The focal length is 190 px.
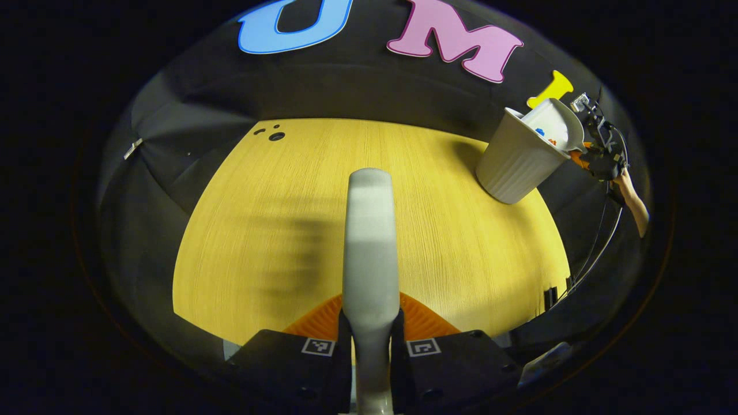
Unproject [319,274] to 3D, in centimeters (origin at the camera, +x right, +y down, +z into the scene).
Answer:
(-8.3, 12.2, 28.8)

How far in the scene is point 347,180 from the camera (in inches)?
16.38

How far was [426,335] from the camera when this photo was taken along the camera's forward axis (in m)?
0.075

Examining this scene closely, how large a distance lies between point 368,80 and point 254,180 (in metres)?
0.445

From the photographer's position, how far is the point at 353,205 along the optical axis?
0.138 m

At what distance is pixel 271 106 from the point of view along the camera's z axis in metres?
0.482

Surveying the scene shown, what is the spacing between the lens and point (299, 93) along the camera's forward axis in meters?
0.446

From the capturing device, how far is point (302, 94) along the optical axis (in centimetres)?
45.1

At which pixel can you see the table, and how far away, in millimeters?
(450, 242), 349 millimeters

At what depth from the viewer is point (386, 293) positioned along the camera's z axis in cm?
10.5

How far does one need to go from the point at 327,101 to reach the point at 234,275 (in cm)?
60.2

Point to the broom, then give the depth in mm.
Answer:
(370, 242), 122 mm

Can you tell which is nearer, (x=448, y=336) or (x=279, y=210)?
(x=448, y=336)

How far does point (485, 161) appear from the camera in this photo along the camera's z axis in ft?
1.418

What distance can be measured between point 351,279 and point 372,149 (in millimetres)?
455

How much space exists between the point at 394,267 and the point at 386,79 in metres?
0.554

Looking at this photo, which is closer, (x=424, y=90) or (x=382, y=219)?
(x=382, y=219)

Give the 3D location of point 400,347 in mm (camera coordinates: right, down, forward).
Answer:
(16, 77, 66)

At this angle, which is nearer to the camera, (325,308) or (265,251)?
(325,308)
